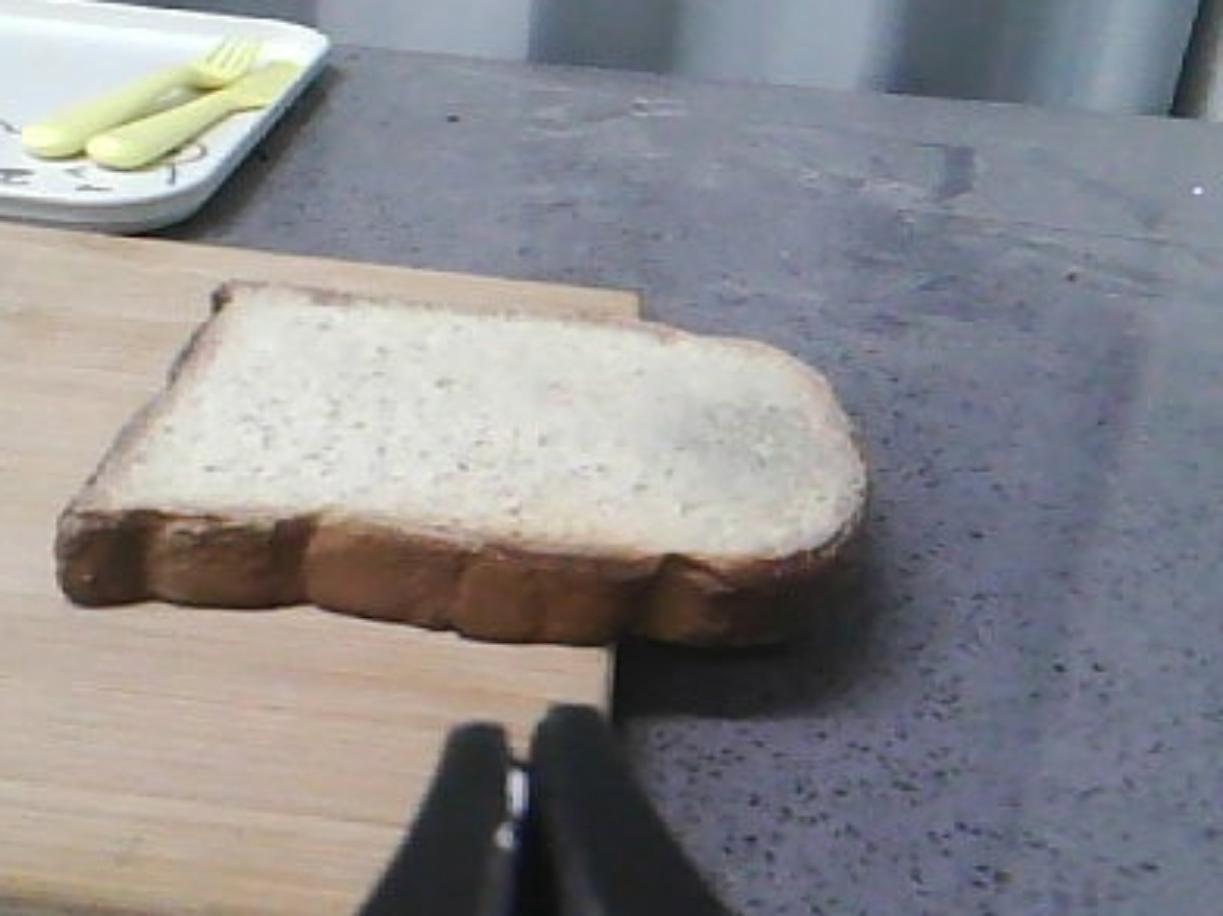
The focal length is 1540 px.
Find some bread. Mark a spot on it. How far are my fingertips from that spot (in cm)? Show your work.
Where the fingertips would meet: pixel (552, 833), depth ≈ 11.7 cm
Bread: pixel (492, 476), depth ≈ 27.6 cm
Ahead = object depth - fingertip depth = 27.6 - 11.7 = 15.9 cm
Right of the fingertips ≈ -0.7 cm
Down from the fingertips ≈ -2.0 cm
Distance = sqrt(ahead^2 + right^2 + down^2) = sqrt(15.9^2 + (-0.7)^2 + (-2.0)^2) = 16.0 cm
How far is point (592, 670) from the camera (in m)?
0.254
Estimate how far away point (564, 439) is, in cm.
29.1
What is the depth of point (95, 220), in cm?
45.2
